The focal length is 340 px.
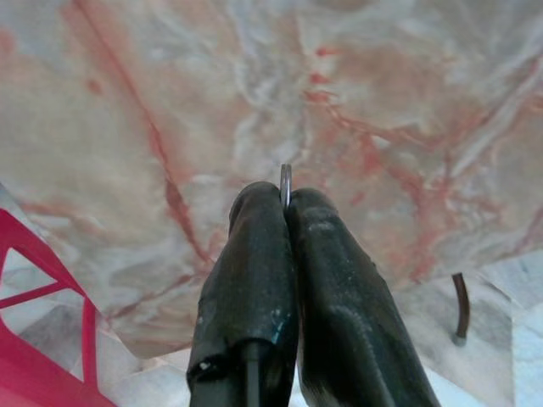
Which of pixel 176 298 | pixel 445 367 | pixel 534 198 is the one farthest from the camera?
pixel 445 367

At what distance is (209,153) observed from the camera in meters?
0.305

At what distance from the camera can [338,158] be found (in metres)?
0.351

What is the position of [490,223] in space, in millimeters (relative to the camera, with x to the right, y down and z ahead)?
(334, 35, 516)

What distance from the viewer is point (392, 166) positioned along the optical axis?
0.380 meters

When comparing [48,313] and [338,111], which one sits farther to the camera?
[48,313]

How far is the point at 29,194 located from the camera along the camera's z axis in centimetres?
28.6

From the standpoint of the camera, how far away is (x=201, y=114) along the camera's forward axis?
0.921 ft

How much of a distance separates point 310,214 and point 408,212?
403 millimetres

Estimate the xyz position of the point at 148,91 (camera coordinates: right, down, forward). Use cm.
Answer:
(-9.2, -8.2, 25.8)

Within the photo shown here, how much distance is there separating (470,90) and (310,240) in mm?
357

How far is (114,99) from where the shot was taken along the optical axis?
0.255m

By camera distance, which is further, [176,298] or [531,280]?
[531,280]

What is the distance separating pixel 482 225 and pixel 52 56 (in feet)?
1.839

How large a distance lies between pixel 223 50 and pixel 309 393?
24.5 cm

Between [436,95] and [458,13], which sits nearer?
[458,13]

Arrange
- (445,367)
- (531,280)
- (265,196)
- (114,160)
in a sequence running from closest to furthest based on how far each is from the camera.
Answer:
(265,196)
(114,160)
(445,367)
(531,280)

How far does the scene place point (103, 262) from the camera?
0.355 metres

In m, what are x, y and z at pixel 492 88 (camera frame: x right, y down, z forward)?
(0.228, -0.115, 0.350)

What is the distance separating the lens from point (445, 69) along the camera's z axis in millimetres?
319

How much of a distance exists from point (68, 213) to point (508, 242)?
0.638 metres

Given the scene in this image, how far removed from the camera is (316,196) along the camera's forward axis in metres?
0.085

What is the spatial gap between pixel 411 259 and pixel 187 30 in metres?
0.436
